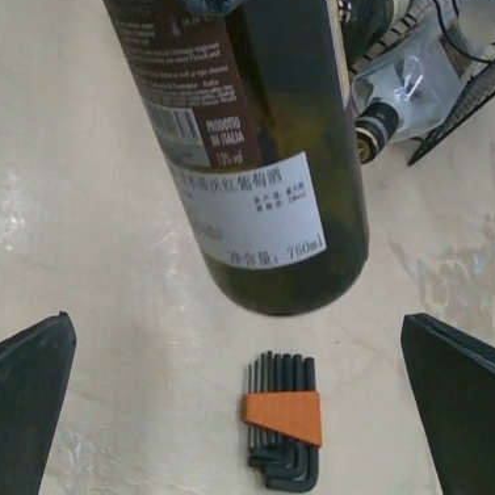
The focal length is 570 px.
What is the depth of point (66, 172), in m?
0.350
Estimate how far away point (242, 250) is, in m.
0.208
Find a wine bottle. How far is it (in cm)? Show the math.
Pixel: (238, 75)
Edges: (143, 103), (336, 28)
Apparent size = sqrt((336 - 143)^2 + (103 - 28)^2) = 207 px
Actual size: about 6.6 cm
Depth = focal length * actual size / apparent size = 570 * 6.6 / 207 = 18.2 cm
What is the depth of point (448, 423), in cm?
11.5
